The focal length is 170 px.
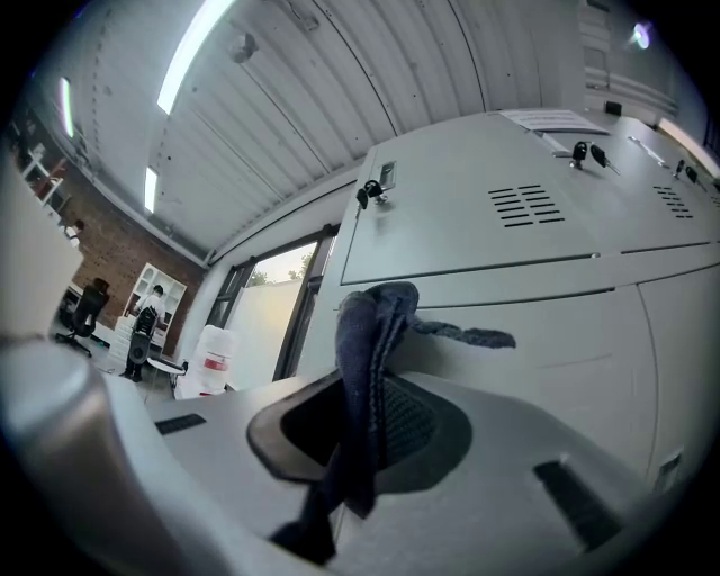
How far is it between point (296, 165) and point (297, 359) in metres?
1.806

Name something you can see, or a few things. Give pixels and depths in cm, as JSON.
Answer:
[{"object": "cloth", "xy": [372, 327], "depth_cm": 9.7}]

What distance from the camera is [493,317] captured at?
0.103 metres

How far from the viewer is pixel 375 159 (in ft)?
1.130

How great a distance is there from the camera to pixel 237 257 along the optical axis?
8.927ft

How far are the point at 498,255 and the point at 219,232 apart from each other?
384.7 centimetres

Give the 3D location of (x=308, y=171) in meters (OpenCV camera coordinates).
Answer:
(-0.538, -1.150, 1.521)

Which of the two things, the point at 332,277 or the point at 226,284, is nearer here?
the point at 332,277

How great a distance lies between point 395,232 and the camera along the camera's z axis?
0.193 m

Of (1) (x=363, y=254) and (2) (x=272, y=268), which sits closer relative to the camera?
(1) (x=363, y=254)

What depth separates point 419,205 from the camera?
19.6 cm

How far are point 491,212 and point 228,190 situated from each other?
2.768 metres

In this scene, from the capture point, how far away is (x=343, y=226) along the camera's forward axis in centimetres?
25.4

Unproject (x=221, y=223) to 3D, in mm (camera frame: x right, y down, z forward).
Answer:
(-2439, -1047, 2373)

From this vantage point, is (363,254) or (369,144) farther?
(369,144)

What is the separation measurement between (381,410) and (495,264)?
137mm

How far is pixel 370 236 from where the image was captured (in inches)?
8.28

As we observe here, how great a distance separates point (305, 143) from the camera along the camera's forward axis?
125.6 cm
